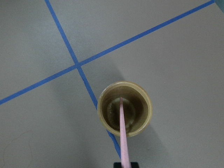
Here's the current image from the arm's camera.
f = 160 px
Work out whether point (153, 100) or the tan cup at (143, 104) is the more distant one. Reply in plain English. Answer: Out of point (153, 100) and the tan cup at (143, 104), the one further from the camera is point (153, 100).
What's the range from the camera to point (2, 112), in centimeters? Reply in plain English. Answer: Point (2, 112) lies at roughly 36.4 centimeters from the camera.
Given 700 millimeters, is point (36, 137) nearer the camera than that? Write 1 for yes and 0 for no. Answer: 1
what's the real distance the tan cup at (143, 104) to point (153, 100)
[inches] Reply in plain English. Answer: The tan cup at (143, 104) and point (153, 100) sit about 4.1 inches from each other.
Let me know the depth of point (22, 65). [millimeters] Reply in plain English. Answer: Looking through the camera, point (22, 65) is about 388 millimeters away.
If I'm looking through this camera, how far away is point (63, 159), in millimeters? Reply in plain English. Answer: Point (63, 159) lies at roughly 339 millimeters from the camera.
